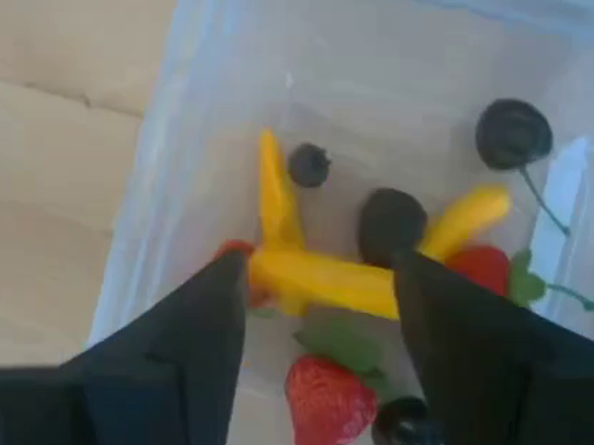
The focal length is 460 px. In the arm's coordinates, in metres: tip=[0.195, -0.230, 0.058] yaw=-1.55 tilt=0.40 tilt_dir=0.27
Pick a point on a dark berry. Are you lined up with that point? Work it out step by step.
Dark berry: at (391, 215)
Spot straight below the gripper: (329, 253)
Offset right in the image ≈ 0.022 m
Offset up in the image ≈ 0.014 m
Image right, in the arm's axes = (cos(yaw), sin(yaw)) = (cos(-1.55), sin(-1.55)) = (0.021, -1.000)
Image up, in the arm's axes = (-sin(yaw), cos(yaw)) = (1.000, 0.021)
Move = offset right · image right + offset up · image up = 0.022 · (0.021, -1.000) + 0.014 · (1.000, 0.021) = (0.014, -0.022) m
New position = tip + move = (0.195, -0.230) + (0.014, -0.022) = (0.209, -0.252) m
Length of the move = √(0.014² + (-0.022)²) = 0.026 m
Lined up (within 0.02 m)? 0.026 ≥ 0.02, so no
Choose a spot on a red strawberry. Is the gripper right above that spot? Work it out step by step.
Red strawberry: at (331, 400)
Spot straight below the gripper: (329, 253)
Offset right in the image ≈ 0.001 m
Offset up in the image ≈ -0.050 m
Image right, in the arm's axes = (cos(yaw), sin(yaw)) = (cos(-1.55), sin(-1.55)) = (0.021, -1.000)
Image up, in the arm's axes = (-sin(yaw), cos(yaw)) = (1.000, 0.021)
Move = offset right · image right + offset up · image up = 0.001 · (0.021, -1.000) + (-0.050) · (1.000, 0.021) = (-0.050, -0.002) m
New position = tip + move = (0.195, -0.230) + (-0.050, -0.002) = (0.145, -0.232) m
Length of the move = √((-0.050)² + (-0.002)²) = 0.050 m
Lined up (within 0.02 m)? 0.050 ≥ 0.02, so no
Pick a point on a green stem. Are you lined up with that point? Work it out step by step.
Green stem: at (564, 229)
Spot straight below the gripper: (329, 253)
Offset right in the image ≈ 0.087 m
Offset up in the image ≈ 0.008 m
Image right, in the arm's axes = (cos(yaw), sin(yaw)) = (cos(-1.55), sin(-1.55)) = (0.021, -1.000)
Image up, in the arm's axes = (-sin(yaw), cos(yaw)) = (1.000, 0.021)
Move = offset right · image right + offset up · image up = 0.087 · (0.021, -1.000) + 0.008 · (1.000, 0.021) = (0.010, -0.087) m
New position = tip + move = (0.195, -0.230) + (0.010, -0.087) = (0.205, -0.317) m
Length of the move = √(0.010² + (-0.087)²) = 0.088 m
Lined up (within 0.02 m)? 0.088 ≥ 0.02, so no
